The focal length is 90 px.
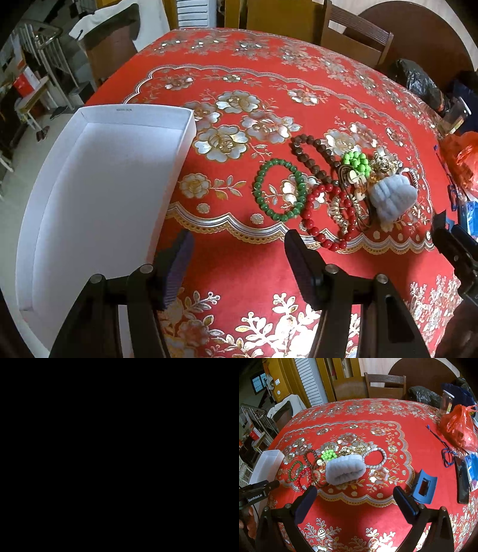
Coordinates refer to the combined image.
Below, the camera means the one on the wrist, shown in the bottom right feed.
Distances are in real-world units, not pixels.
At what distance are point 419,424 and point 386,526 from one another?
0.358 meters

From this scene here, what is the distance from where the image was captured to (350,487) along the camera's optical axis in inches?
7.31

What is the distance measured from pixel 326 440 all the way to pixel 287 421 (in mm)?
994

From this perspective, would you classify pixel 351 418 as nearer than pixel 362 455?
No

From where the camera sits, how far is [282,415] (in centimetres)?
75.1

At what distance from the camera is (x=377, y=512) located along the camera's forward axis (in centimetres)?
14.9

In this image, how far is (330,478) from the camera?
172mm

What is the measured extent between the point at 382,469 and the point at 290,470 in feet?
0.876

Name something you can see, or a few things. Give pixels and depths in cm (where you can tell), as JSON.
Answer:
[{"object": "gold jewelry", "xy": [350, 449], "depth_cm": 24.4}, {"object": "white box", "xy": [267, 462]}, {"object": "fluffy grey band", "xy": [345, 471]}]

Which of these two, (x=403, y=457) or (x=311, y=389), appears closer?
(x=403, y=457)

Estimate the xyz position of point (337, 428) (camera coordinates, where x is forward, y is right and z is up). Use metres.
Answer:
(0.310, -0.063, 0.111)

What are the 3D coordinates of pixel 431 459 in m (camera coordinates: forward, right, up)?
(0.187, 0.214, 0.002)

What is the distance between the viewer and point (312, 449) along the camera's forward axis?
0.271 meters

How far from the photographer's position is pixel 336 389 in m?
0.753

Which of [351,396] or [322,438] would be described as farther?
[351,396]

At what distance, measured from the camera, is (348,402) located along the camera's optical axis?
46.0cm

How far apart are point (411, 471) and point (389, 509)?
0.101m

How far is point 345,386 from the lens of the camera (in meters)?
0.713
